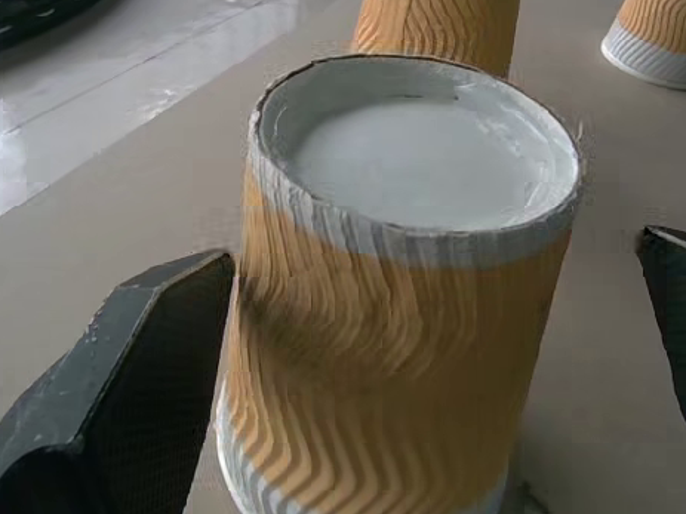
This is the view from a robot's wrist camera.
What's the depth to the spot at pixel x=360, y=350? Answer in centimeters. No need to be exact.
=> 8 centimeters
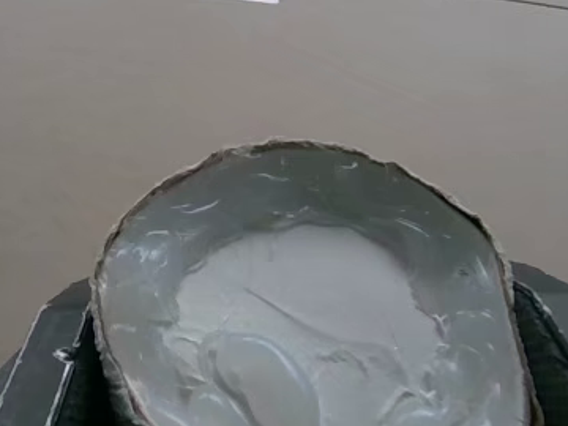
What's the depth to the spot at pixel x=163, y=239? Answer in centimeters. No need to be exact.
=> 8 centimeters
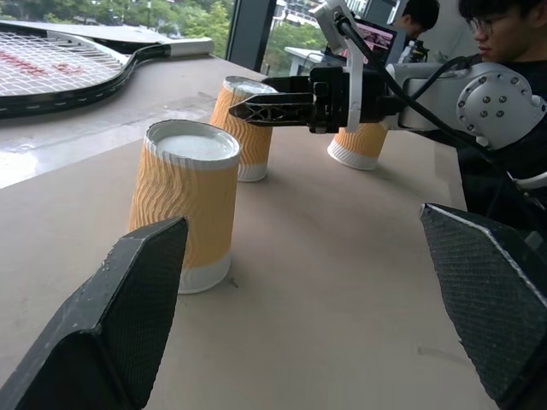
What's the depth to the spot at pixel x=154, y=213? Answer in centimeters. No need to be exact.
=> 18 centimeters
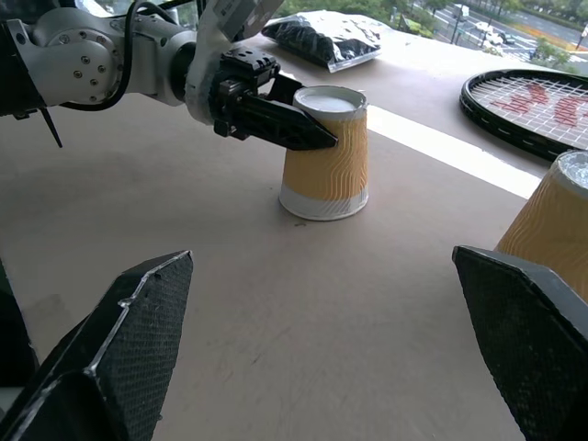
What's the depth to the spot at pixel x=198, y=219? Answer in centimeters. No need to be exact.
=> 28 centimeters
